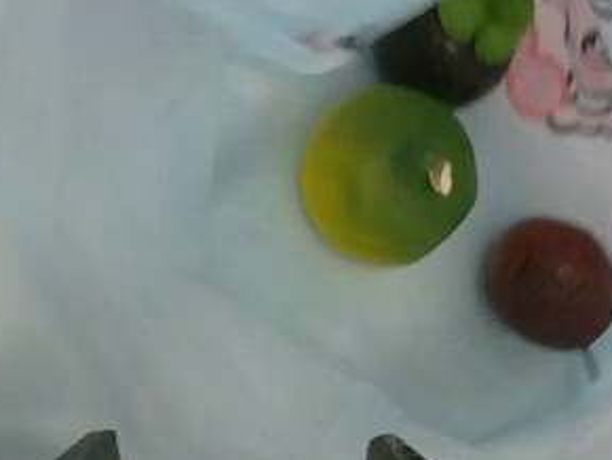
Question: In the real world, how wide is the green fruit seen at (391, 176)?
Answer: About 7.6 centimetres.

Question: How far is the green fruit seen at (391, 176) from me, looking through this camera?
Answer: About 34.4 centimetres.

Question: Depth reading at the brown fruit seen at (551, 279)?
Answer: About 38.3 centimetres.

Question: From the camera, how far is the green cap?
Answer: About 36.1 centimetres.

